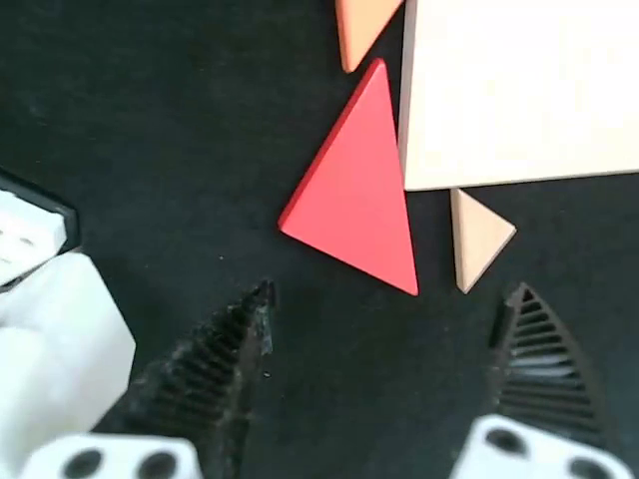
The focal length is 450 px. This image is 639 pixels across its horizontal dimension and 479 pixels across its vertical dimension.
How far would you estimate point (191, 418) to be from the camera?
85 mm

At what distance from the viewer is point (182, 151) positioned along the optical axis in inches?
6.04

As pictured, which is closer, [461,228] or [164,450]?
[164,450]

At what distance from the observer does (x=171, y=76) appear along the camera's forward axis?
14.3 cm

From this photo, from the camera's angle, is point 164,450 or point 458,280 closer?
point 164,450

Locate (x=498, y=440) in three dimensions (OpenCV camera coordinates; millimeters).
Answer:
(30, 34, 74)

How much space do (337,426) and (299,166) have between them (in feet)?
0.47

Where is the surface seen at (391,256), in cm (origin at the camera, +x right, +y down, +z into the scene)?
(3.2, 1.0, 18.3)

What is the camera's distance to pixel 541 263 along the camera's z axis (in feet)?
0.73

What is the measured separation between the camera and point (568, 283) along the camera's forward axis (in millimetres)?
234

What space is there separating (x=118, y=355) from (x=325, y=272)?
86 mm

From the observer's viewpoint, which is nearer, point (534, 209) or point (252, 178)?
point (252, 178)

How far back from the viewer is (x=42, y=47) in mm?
132

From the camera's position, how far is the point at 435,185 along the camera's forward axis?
7.01 inches

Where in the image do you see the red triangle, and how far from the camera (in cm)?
(359, 195), 16.8 cm

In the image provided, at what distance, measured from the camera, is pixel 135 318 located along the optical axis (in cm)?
17.5

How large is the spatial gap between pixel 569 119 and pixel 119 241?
0.18m

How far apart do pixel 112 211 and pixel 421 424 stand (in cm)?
19.7
